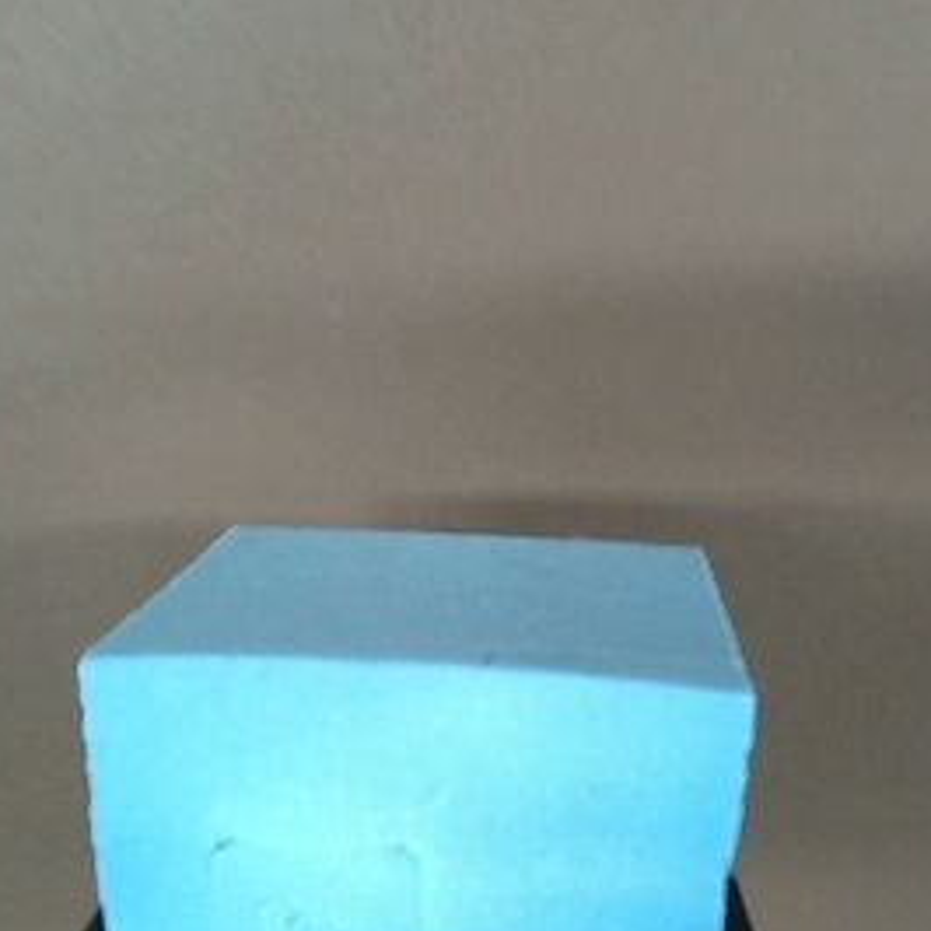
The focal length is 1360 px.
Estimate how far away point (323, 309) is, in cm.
22.4
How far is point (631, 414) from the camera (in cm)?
22.9
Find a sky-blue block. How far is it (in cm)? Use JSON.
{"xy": [421, 775], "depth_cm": 12.7}
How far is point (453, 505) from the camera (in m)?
0.232
